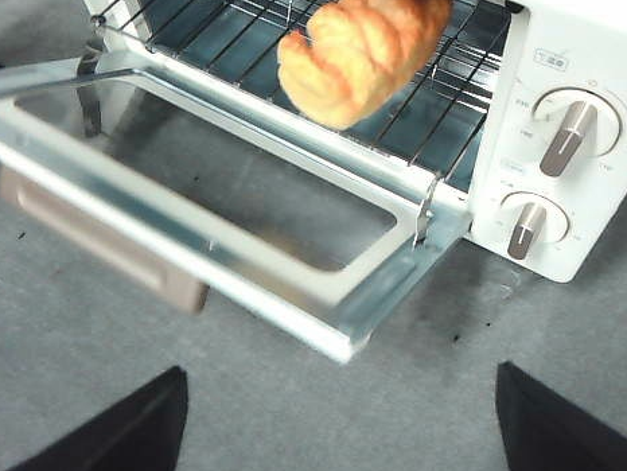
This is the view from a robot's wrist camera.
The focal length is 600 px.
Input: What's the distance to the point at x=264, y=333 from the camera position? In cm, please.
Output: Depth: 38.3 centimeters.
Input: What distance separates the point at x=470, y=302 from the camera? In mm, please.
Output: Somewhere near 384 millimeters.
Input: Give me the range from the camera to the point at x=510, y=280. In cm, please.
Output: Close to 38.9 centimeters.
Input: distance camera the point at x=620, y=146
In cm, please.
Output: Roughly 25.1 centimeters from the viewpoint.
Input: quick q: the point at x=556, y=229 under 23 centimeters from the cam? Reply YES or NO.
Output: NO
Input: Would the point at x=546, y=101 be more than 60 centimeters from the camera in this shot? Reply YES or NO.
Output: NO
